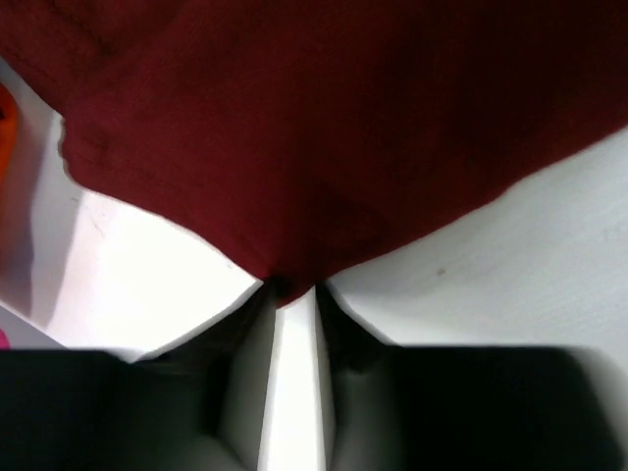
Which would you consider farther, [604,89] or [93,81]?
[93,81]

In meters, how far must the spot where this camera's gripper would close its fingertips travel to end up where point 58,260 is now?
0.15

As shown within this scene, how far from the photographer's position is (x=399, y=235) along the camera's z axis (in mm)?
118

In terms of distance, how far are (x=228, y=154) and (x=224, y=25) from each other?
0.04 metres

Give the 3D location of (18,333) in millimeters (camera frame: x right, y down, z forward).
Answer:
(-250, 79, 326)

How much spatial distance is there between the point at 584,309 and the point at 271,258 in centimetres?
10.1

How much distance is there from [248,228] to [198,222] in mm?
22

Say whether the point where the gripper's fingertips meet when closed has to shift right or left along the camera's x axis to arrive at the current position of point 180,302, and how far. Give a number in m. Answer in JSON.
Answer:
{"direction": "left", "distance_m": 0.062}

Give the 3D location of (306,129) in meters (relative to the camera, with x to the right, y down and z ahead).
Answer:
(-0.001, -0.031, 0.104)

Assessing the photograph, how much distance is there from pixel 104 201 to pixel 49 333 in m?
0.20

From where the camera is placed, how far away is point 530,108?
8.4 centimetres

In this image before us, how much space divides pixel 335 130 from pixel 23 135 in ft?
0.44

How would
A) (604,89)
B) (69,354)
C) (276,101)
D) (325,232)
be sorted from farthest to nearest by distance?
(325,232) > (276,101) > (604,89) > (69,354)

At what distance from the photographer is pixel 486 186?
99 millimetres

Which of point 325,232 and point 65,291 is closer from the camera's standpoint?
point 325,232

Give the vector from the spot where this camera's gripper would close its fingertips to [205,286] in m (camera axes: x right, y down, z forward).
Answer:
(-0.043, 0.004, 0.030)

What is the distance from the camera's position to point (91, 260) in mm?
202

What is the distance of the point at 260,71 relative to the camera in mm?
97

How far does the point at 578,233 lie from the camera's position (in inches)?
3.97

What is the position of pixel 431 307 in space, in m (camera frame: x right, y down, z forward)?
(0.044, 0.024, 0.138)

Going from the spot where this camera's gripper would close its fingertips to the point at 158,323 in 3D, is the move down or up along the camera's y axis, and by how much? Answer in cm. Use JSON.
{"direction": "down", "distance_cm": 3.1}

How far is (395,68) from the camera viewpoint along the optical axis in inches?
3.45

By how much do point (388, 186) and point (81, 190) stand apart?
134 mm

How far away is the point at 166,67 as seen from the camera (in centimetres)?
10.3

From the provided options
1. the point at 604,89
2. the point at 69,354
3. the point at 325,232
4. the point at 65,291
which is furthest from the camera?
the point at 65,291

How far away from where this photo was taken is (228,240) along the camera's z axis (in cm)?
14.2
